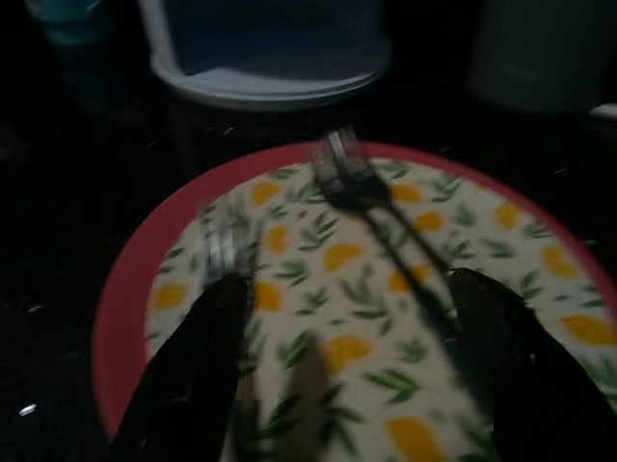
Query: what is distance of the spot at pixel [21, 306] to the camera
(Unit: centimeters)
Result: 16.9 cm
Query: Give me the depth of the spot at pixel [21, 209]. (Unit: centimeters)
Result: 21.9 cm
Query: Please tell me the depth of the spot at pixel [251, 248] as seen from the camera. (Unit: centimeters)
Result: 19.1 cm
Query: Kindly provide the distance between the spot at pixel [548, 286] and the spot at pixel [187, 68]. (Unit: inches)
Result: 12.7 in
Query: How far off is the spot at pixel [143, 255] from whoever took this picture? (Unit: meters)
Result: 0.186 m
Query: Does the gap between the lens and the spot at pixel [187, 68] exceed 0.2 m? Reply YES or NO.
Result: YES
